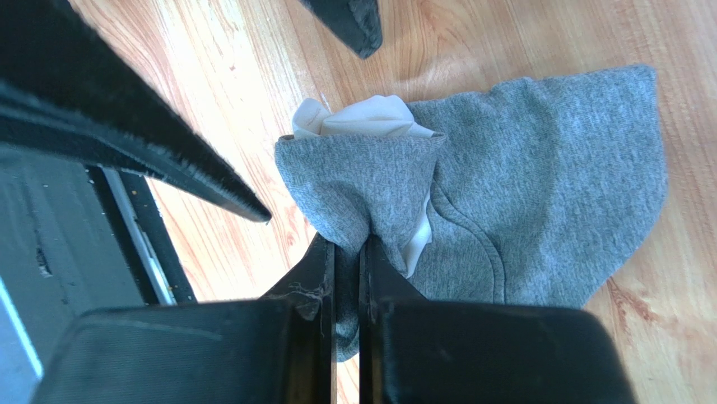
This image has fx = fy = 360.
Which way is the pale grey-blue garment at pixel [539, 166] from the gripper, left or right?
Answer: right
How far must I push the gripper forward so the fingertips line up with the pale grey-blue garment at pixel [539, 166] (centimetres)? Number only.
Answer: 0.6
